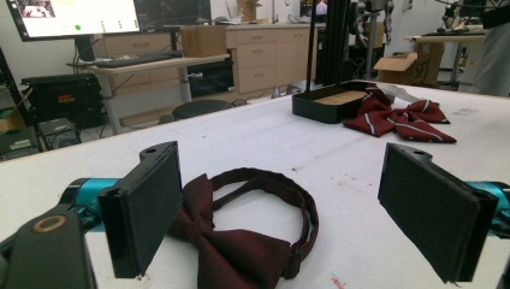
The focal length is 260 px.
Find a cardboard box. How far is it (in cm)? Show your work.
Location: (205, 39)
Opposite edges: (183, 41), (225, 39)
Span in the image = sqrt((225 - 183)**2 + (41 - 39)**2) = 42 px
Real span ~ 26.8 cm
Depth = focal length * real span / span in the image = 260 * 26.8 / 42 = 165.9 cm
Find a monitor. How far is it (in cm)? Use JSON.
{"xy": [48, 19], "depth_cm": 126.9}
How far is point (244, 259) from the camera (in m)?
0.14
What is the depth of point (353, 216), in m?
0.20
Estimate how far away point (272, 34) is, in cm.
299.8
